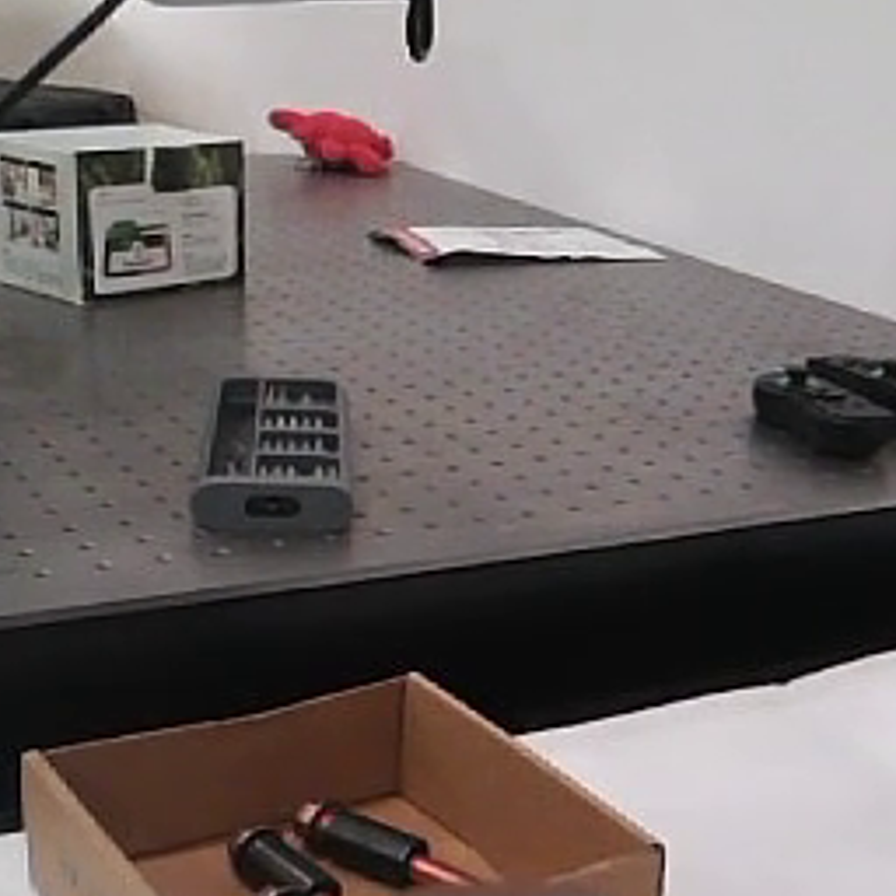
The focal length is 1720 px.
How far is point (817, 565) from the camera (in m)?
0.798
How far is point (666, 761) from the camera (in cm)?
66.5
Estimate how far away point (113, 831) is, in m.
0.554
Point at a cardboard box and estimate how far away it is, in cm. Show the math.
Pixel: (106, 211)
Edges: (115, 127), (115, 295)
Size in pixels = 295 - 127 = 168 px
Physical size ≈ 10.1 cm
Distance = focal length · physical size / size in pixels = 1720 · 10.1 / 168 = 103.4 cm
